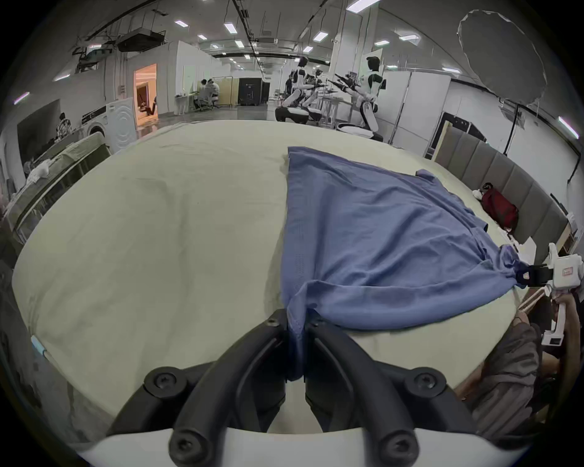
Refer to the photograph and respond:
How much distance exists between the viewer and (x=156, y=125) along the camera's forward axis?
3.384 metres

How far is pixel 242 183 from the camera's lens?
281 millimetres

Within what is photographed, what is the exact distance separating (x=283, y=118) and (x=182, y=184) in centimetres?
363.8

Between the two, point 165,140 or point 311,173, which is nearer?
point 311,173

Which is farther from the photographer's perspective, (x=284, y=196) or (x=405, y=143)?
(x=405, y=143)

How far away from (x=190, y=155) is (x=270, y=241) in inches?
14.38

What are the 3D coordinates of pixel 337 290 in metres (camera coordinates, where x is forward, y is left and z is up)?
(0.141, -0.038, -0.048)

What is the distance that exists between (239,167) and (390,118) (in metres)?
3.874

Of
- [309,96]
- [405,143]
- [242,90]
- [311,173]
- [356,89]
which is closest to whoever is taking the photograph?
[311,173]

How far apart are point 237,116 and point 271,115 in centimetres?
98.5

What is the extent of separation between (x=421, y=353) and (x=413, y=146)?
3336mm

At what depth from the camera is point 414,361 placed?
10.7 centimetres

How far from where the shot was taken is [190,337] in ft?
0.356

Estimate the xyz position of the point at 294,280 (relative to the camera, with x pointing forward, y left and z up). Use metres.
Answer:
(0.147, -0.002, -0.041)

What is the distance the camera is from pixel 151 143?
49.3 cm

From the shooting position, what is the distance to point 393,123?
265.7 cm

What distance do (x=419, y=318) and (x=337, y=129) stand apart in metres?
2.842

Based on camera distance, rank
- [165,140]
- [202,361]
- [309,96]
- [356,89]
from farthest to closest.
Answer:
[309,96] > [356,89] > [165,140] > [202,361]

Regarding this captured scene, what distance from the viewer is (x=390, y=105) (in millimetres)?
2604

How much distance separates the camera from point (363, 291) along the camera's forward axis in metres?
0.141

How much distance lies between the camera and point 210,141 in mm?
472

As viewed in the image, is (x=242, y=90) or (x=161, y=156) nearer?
(x=161, y=156)

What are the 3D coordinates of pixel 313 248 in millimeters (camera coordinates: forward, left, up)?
(177, -22, -16)
